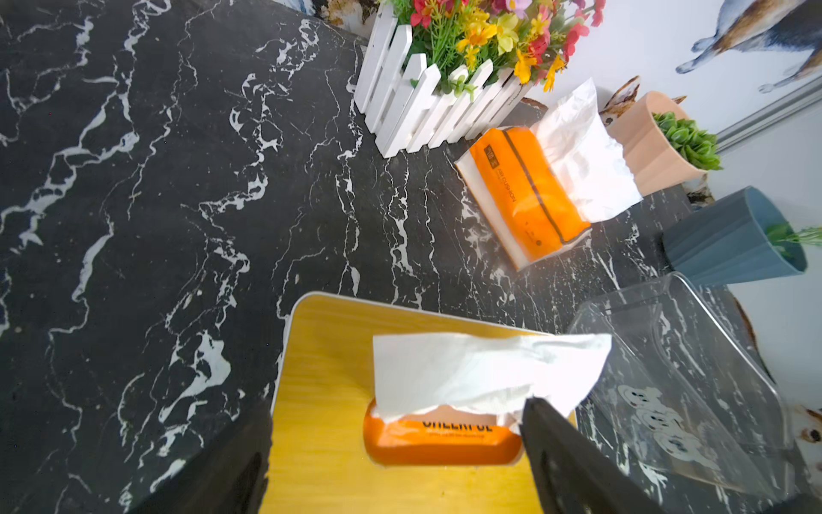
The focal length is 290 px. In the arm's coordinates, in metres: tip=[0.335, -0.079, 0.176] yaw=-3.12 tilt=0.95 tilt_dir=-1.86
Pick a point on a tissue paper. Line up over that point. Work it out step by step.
Tissue paper: at (418, 382)
Spot straight below the gripper: (349, 403)
Offset right in the picture ≈ 0.021 m
Offset up in the picture ≈ 0.010 m
Picture right, in the arm's axes = (cos(yaw), sin(yaw)) = (cos(-3.12), sin(-3.12)) = (-1.000, -0.022)
Picture up, in the arm's axes = (-sin(yaw), cos(yaw)) = (0.022, -1.000)
Move = offset right × picture right + offset up × picture up = 0.021 × (-1.000, -0.022) + 0.010 × (0.022, -1.000) = (-0.021, -0.010) m
New position = tip + move = (0.335, -0.079) + (-0.021, -0.010) = (0.314, -0.089) m
Length of the move = √((-0.021)² + (-0.010)²) = 0.023 m
Lined up before moving (within 0.02 m)? 0.023 ≥ 0.02, so no
